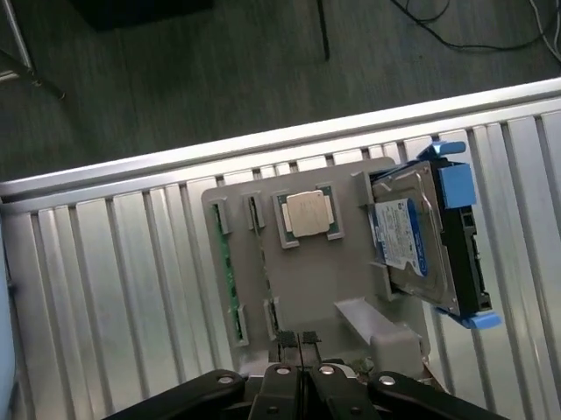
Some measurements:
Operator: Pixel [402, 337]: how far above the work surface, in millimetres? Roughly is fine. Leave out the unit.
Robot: 142
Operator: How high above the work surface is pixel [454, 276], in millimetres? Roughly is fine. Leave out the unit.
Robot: 154
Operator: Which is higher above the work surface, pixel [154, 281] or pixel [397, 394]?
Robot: pixel [397, 394]
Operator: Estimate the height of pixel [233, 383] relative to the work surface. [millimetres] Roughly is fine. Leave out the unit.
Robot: 268
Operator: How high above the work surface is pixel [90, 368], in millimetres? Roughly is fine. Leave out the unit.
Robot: 0
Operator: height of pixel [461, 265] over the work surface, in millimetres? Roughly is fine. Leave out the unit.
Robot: 154
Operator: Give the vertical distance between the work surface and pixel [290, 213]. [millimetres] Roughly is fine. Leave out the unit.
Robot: 21
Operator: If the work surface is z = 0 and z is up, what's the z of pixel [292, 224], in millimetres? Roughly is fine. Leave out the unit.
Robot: 20
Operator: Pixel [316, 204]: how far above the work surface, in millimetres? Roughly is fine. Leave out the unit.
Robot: 21
